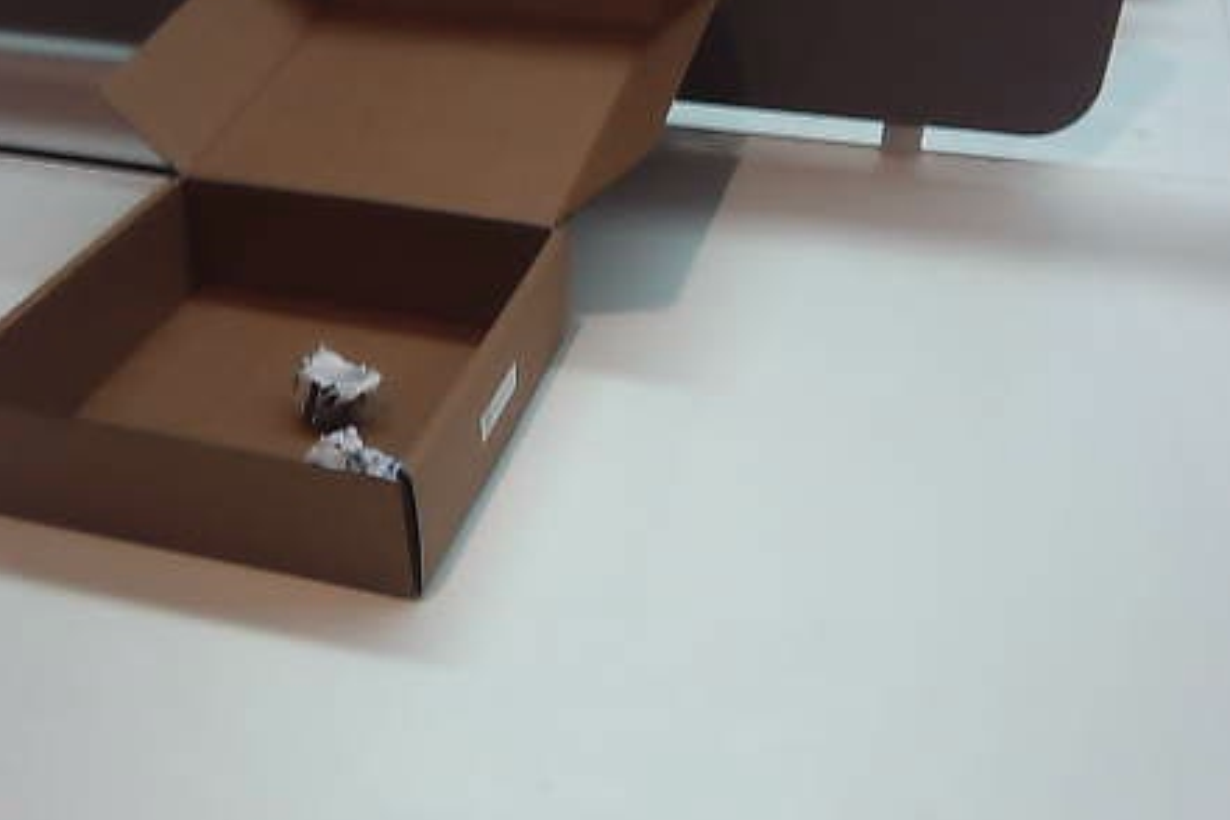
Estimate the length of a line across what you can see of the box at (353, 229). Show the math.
Real size ~ 26.0 cm
Edges: (110, 97), (558, 341)
Size in pixels = sqrt((558 - 110)**2 + (341 - 97)**2) = 510 px
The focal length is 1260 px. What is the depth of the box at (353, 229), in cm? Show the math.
Distance = focal length * real size / size in pixels = 1260 * 26.0 / 510 = 64.2 cm
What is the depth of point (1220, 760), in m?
0.426
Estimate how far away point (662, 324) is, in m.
0.633
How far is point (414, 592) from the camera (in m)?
0.486
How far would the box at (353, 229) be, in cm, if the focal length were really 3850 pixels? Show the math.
Distance = focal length * real size / size in pixels = 3850 * 26.0 / 510 = 196.3 cm
